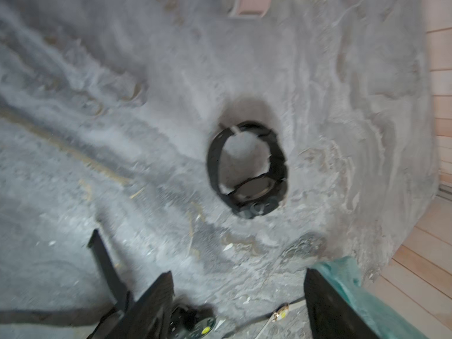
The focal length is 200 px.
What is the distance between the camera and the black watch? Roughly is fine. That's 161 mm.
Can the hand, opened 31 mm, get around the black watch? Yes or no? no
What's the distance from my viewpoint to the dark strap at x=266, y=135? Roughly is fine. I'd estimate 171 mm.
